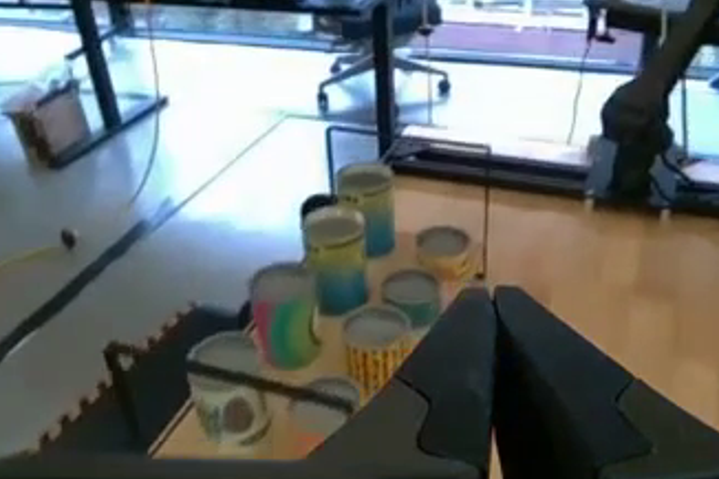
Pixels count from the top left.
A ruler laid along the can at 283,283 would read about 104 mm.
For the can at 283,283, the width is 60 mm.
